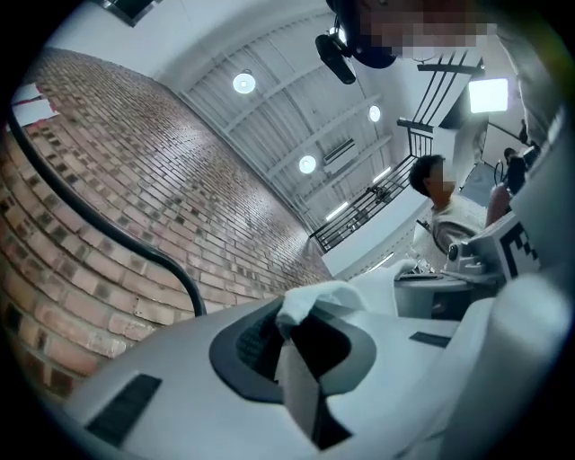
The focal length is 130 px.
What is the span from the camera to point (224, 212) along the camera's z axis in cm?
94.5

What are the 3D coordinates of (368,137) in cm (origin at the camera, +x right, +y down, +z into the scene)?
(335.0, -359.5, 441.3)

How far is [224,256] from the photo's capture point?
660mm

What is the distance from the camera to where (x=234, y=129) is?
3.20m

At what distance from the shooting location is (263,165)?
416.1 cm

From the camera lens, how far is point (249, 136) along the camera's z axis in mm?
3444

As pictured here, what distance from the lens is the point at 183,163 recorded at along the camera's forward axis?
0.83 m

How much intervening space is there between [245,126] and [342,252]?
4291mm

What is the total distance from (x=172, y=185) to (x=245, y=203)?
0.84 meters

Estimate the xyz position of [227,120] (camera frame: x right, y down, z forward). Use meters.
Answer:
(-1.581, -2.857, 2.941)

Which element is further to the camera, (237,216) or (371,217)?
(371,217)

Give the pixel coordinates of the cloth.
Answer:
(299, 301)

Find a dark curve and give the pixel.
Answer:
(90, 220)

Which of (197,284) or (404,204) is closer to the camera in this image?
(197,284)

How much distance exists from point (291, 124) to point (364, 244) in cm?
397.3

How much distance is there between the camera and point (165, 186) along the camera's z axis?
56.2 cm

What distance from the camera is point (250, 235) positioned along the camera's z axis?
1056mm

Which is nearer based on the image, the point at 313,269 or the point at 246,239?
the point at 246,239

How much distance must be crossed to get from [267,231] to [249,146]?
3.41 metres
